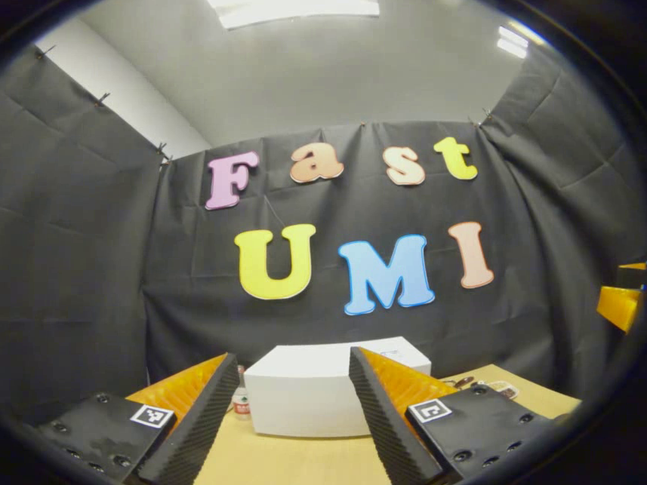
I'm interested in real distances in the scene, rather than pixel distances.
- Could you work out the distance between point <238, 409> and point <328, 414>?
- Estimated: 31.1 centimeters.
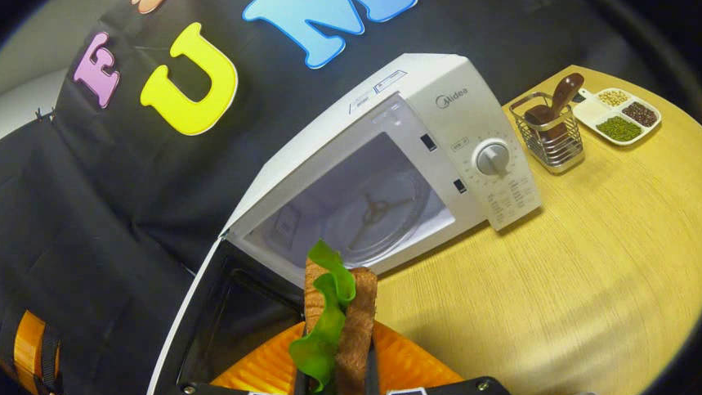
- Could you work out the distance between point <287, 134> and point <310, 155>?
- Estimated: 38.2 centimeters.
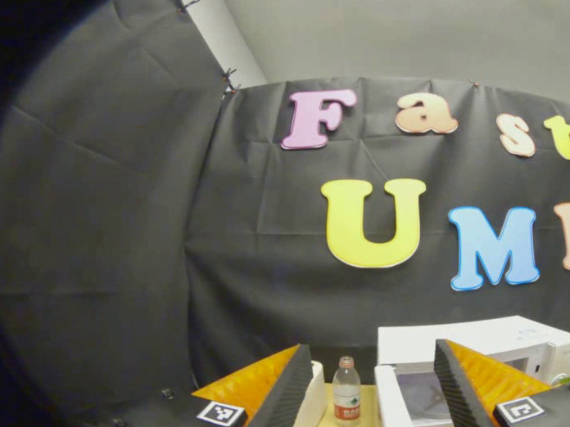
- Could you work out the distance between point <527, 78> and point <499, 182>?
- Estimated: 202.2 centimeters.
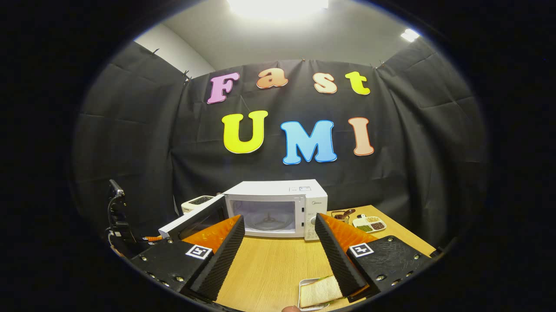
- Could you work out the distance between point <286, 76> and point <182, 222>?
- Estimated: 113.9 centimeters.
